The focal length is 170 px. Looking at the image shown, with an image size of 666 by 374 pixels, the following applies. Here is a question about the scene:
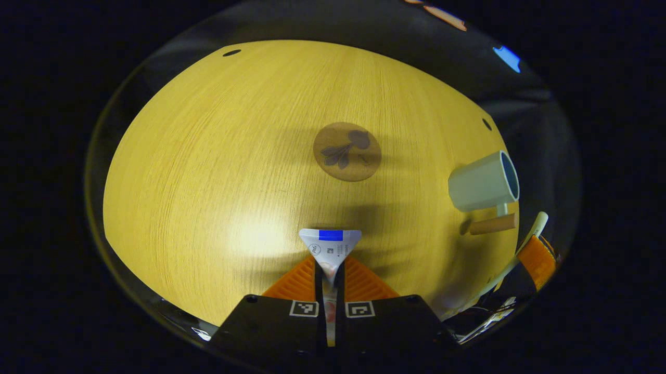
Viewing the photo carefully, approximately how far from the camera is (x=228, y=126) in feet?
0.560

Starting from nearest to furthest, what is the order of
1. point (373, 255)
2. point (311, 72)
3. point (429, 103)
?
point (373, 255), point (311, 72), point (429, 103)

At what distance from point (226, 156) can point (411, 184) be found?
9.35 inches

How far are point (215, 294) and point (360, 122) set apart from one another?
1.060 feet

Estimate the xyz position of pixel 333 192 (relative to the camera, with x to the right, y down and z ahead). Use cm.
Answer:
(0.0, 0.3, 18.2)

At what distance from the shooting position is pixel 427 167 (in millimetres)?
218

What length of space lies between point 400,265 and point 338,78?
34.0 centimetres

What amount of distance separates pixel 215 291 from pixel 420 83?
1.985 ft

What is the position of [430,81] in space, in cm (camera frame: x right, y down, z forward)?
(28.8, -36.6, 32.5)

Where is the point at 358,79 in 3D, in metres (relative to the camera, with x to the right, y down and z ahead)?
(0.047, -0.230, 0.239)

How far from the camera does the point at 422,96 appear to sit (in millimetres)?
273

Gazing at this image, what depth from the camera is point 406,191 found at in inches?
7.93

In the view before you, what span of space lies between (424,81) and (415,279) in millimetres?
511

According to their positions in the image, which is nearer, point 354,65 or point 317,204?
point 317,204

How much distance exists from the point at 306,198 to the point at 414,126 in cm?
21.7

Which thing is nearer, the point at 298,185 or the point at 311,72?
the point at 298,185

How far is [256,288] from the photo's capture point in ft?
0.463

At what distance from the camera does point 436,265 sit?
0.598ft

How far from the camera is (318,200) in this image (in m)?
0.177

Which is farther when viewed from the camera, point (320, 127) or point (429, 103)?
point (429, 103)

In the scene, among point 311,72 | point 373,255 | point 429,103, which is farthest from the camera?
point 429,103

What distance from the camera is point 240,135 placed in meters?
0.172

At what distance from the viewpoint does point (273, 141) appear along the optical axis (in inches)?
7.07
